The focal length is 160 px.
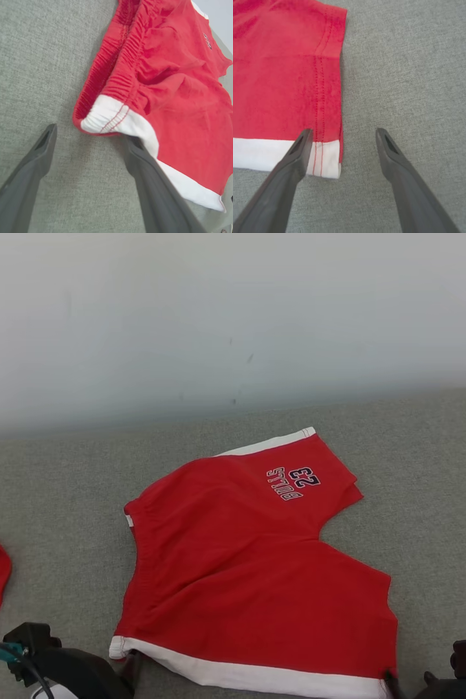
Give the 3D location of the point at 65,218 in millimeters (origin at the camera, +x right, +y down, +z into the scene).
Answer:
(-34, 69, 102)

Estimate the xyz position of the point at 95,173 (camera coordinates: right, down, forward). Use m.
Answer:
(-0.016, 0.042, 0.117)

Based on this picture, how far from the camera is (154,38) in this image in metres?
0.14

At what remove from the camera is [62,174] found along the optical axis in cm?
10.0

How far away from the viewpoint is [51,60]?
0.10 m

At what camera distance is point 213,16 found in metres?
0.58

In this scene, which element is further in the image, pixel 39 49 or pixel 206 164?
pixel 206 164

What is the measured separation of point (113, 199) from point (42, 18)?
142 millimetres

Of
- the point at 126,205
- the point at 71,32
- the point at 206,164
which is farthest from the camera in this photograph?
the point at 206,164

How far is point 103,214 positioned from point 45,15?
151mm

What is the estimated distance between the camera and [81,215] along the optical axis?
0.363 feet

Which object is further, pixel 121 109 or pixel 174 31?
pixel 174 31

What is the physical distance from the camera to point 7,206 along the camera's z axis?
0.05 meters

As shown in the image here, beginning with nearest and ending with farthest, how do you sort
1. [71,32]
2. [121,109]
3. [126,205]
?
[121,109]
[71,32]
[126,205]

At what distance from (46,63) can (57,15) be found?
0.04 metres

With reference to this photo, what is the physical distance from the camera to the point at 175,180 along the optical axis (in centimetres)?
17.5

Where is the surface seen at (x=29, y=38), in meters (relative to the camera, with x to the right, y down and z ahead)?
(-0.053, -0.048, 0.087)

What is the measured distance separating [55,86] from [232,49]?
88.6cm

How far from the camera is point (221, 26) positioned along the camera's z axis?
621 mm

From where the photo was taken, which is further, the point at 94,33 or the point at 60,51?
the point at 94,33

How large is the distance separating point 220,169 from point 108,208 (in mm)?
194

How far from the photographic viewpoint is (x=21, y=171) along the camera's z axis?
6.1 cm

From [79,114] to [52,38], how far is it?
0.05 m
